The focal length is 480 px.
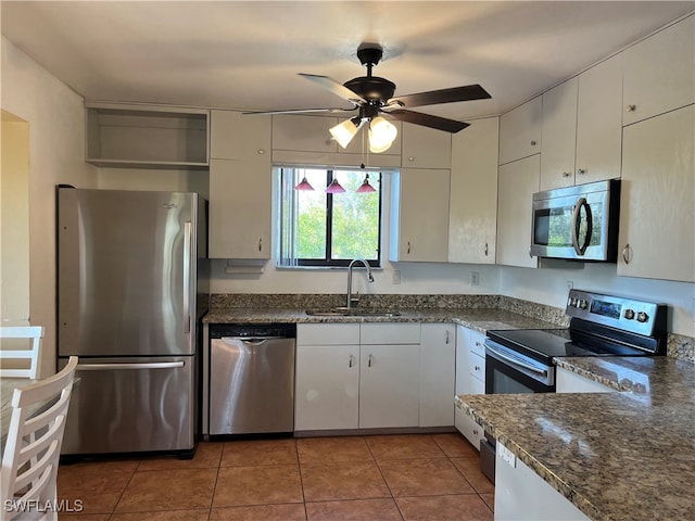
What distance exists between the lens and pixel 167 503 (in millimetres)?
2486

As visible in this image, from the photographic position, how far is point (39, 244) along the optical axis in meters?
2.66

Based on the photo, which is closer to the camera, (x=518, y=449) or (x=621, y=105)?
(x=518, y=449)

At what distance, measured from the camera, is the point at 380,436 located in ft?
11.1

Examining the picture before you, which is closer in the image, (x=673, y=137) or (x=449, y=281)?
(x=673, y=137)

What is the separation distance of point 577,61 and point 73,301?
10.3 feet

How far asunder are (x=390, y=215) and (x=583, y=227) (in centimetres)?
174

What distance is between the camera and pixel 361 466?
2926 mm

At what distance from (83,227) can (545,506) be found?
2784mm

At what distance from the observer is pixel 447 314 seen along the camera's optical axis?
3.62 m

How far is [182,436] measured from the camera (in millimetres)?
3004

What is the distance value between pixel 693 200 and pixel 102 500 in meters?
3.10

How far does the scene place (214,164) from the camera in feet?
11.1

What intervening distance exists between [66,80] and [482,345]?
3020 mm

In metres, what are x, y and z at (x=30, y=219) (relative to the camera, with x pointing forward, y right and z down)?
(2.55, -1.69, -0.22)

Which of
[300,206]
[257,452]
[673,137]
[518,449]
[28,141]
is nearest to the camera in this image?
[518,449]

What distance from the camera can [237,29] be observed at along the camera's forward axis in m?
2.11

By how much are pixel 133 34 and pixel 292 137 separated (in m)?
1.40

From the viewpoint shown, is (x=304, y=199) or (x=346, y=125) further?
(x=304, y=199)

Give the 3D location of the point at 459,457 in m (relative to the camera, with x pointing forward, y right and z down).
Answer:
(3.06, 0.72, 1.27)

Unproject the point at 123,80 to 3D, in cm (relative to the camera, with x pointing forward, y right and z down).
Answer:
(284, -134, -107)

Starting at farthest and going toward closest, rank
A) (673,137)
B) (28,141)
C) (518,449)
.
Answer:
(28,141), (673,137), (518,449)

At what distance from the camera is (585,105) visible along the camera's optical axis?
254 cm
